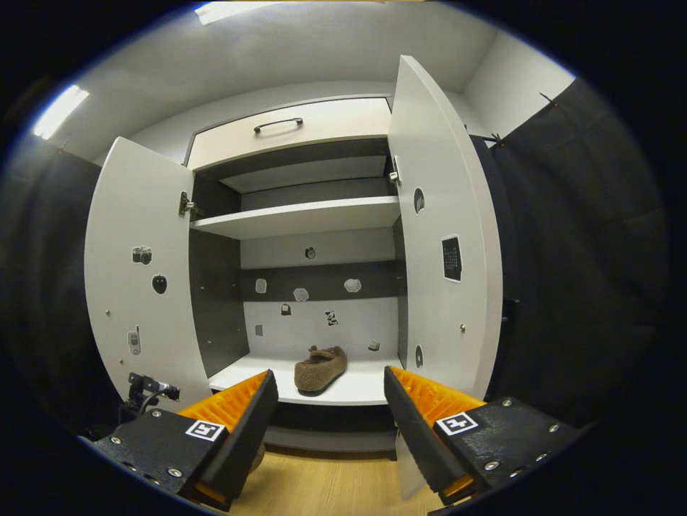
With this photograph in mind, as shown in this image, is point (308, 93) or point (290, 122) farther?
point (308, 93)

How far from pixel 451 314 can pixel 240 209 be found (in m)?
0.750

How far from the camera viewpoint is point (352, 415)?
57.7cm

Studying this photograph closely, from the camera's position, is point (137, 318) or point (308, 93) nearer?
point (137, 318)

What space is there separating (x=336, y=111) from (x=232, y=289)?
660mm

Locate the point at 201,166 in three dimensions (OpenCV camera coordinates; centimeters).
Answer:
(-36.5, -27.8, 46.9)

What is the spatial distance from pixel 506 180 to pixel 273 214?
1.003 metres

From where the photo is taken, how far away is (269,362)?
625mm

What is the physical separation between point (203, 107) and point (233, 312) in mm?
1915

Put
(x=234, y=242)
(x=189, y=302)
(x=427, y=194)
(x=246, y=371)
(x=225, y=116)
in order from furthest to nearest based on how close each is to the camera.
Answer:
(x=225, y=116), (x=234, y=242), (x=246, y=371), (x=189, y=302), (x=427, y=194)

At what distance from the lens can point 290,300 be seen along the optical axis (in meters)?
0.704

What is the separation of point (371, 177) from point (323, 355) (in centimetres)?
62.8

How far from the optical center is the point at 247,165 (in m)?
0.521

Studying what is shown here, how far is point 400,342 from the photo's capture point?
627mm

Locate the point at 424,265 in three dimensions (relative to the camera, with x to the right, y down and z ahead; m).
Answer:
(0.114, 0.011, 0.308)

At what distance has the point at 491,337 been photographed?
0.137m

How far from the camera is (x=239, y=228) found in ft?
1.854

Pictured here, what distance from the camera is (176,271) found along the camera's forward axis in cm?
41.0

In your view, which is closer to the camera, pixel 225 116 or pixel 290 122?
pixel 290 122

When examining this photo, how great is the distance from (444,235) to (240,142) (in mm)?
543

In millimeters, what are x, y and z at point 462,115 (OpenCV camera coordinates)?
(752, -987, 988)

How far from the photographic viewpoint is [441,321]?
23.2cm

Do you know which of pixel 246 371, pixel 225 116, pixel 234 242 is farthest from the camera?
pixel 225 116
